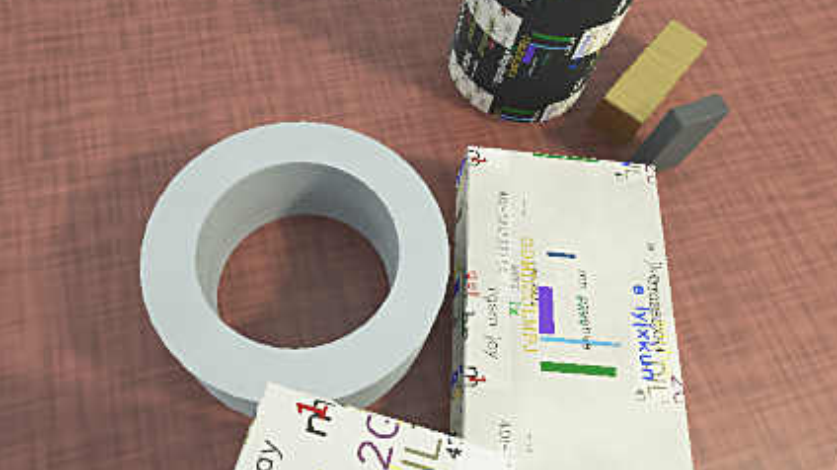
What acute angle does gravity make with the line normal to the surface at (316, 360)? around 0°
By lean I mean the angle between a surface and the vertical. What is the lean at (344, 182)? around 1°
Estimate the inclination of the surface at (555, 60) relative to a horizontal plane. around 90°
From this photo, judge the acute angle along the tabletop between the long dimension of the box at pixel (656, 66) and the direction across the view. around 51°
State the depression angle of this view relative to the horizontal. around 65°
